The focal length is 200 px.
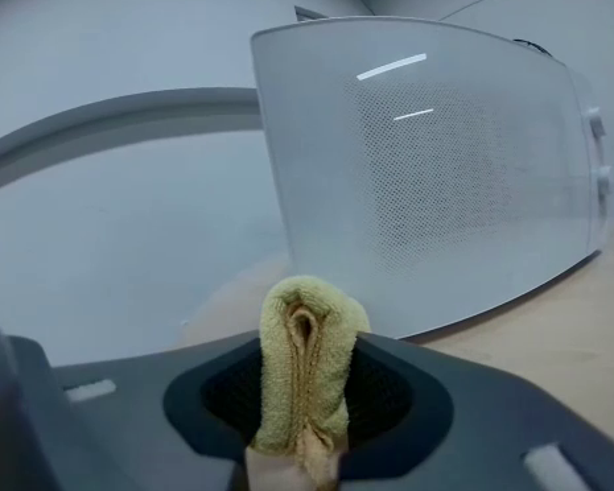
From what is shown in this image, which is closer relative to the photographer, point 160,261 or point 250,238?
point 160,261

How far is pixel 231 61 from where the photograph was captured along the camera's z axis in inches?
27.80

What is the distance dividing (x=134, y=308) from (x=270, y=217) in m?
0.819

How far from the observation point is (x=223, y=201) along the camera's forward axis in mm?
928

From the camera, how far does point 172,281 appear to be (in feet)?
2.749

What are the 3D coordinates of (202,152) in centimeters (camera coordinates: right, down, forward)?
(-50.9, -44.6, 84.8)

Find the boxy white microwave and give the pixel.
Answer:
[445, 194]

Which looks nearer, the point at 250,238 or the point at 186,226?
the point at 186,226

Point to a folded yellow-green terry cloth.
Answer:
[304, 353]

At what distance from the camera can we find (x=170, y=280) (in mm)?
835

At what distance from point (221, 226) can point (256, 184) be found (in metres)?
0.287

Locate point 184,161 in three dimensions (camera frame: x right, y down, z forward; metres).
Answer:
(-0.581, -0.388, 0.810)

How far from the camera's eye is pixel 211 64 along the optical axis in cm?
66.5

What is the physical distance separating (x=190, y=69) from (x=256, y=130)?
1.468ft

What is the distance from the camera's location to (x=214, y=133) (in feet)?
2.829

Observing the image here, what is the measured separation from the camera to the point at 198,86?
65.9 centimetres

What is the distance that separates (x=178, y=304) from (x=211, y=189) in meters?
0.580

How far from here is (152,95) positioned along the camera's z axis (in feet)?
1.934
